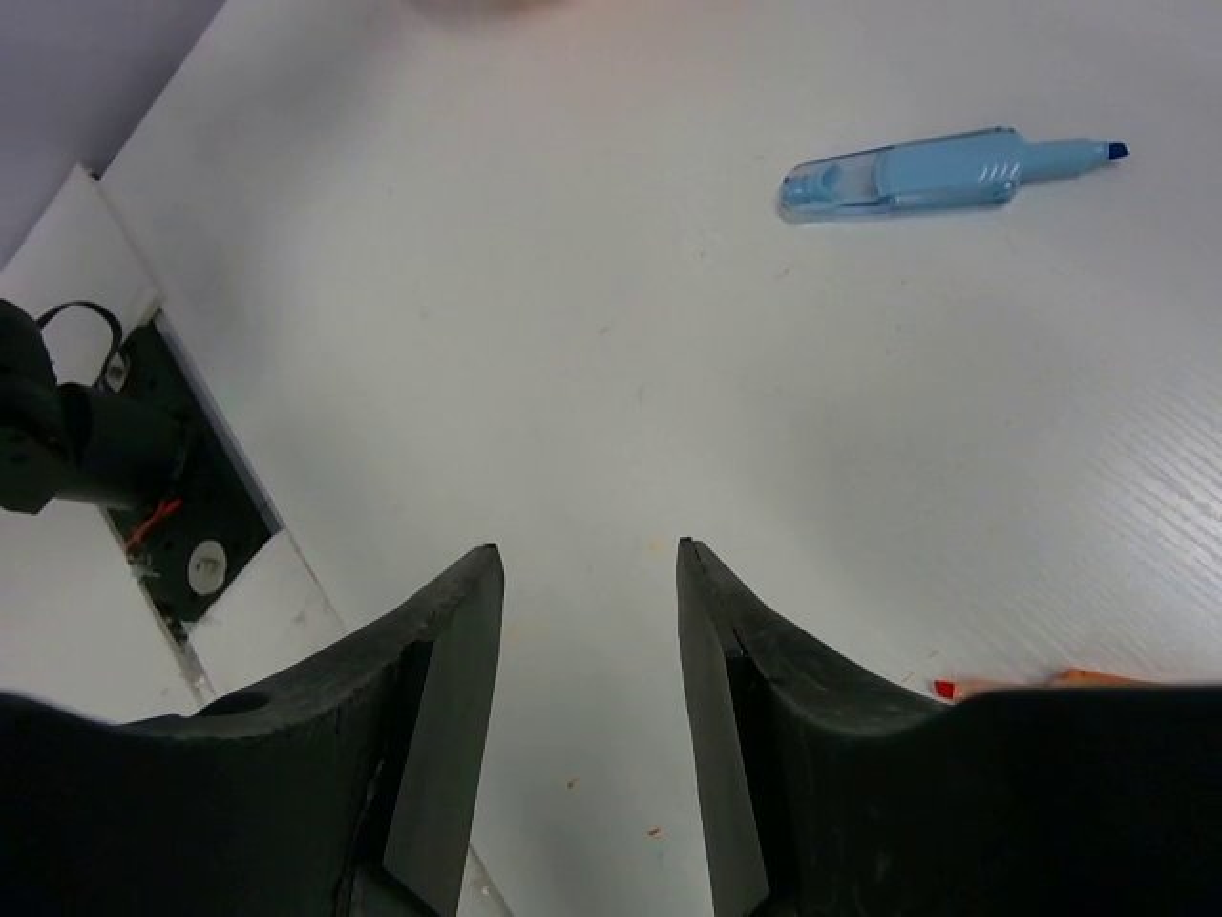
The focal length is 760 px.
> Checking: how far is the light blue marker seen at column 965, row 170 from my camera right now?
26.2 centimetres
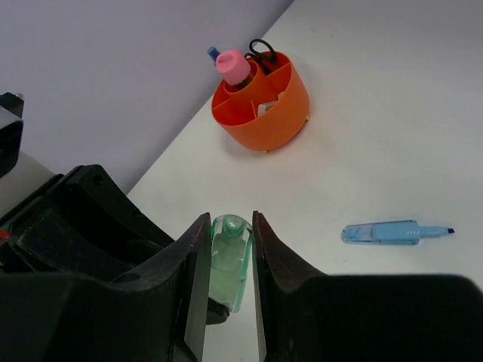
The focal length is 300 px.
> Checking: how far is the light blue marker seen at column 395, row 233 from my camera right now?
33.2 centimetres
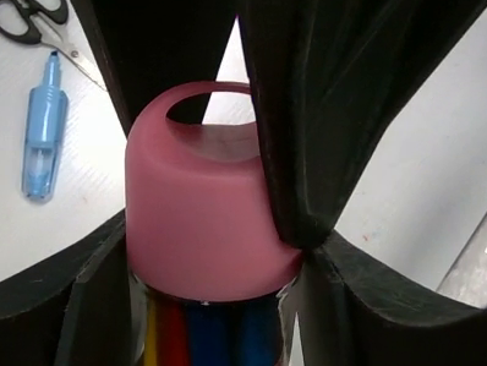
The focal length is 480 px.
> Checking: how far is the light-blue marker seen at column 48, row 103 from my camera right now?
35.6 centimetres
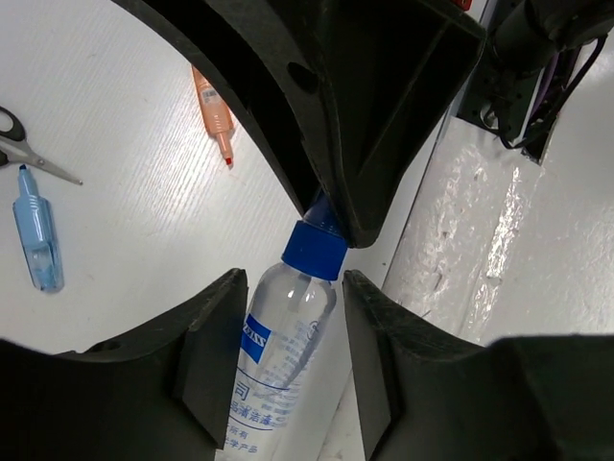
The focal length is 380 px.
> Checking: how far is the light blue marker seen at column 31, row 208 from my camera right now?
32.7 centimetres
